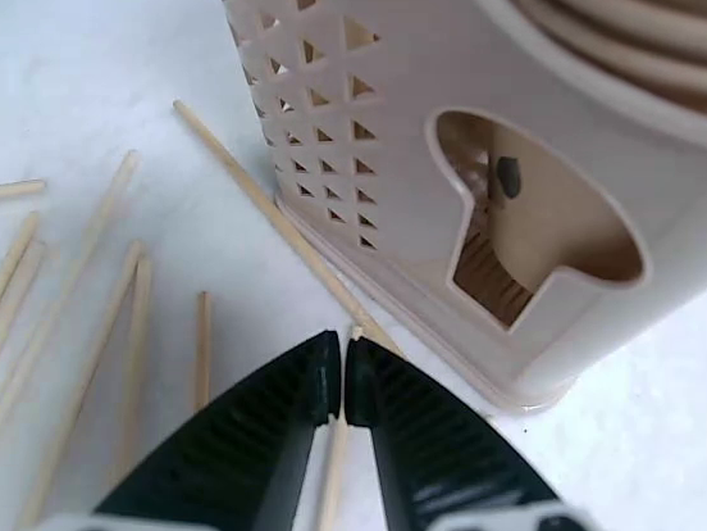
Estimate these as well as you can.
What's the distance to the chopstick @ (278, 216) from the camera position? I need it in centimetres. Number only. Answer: 24.3
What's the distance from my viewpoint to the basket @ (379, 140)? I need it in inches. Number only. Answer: 5.5
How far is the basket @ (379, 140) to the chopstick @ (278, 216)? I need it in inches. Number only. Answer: 4.4
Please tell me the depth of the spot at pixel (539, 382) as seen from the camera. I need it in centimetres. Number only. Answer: 18.3
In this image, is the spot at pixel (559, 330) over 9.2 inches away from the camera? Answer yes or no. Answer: no
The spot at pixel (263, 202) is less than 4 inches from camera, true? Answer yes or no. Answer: no
